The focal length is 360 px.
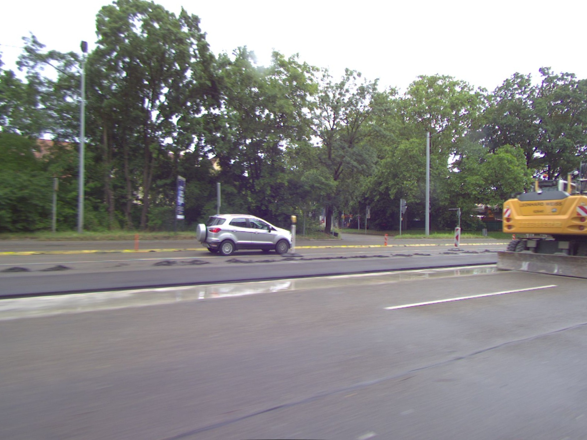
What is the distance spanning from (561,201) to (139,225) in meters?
22.5

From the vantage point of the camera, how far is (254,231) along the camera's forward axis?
48.9 ft

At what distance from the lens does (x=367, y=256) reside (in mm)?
14446

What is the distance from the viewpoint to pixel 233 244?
14.5 m

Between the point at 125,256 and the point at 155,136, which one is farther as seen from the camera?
the point at 155,136

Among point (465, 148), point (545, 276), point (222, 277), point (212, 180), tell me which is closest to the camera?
point (222, 277)

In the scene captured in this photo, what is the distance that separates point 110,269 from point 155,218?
15.3 m

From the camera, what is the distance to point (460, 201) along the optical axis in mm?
47301

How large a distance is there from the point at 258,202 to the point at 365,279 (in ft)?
61.2

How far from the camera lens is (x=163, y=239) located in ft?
68.8

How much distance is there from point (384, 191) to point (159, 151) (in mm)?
35370

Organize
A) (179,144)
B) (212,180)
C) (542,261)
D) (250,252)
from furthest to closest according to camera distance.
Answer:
(212,180) > (179,144) > (250,252) > (542,261)

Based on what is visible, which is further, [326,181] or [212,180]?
[212,180]

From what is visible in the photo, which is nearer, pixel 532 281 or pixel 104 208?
pixel 532 281

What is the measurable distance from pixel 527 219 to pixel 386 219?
155 feet

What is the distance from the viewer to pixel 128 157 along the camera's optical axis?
24.9m

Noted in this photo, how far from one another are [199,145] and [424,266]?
22322mm

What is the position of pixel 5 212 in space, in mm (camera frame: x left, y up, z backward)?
(14874, 351, -18358)

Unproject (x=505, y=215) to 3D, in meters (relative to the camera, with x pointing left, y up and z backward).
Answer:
(-7.40, 0.16, -12.78)

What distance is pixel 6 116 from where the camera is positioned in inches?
982

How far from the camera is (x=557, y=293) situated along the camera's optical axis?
7852mm

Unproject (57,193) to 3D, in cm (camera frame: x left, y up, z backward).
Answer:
(1464, 158, -2213)

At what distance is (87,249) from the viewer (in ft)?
45.9
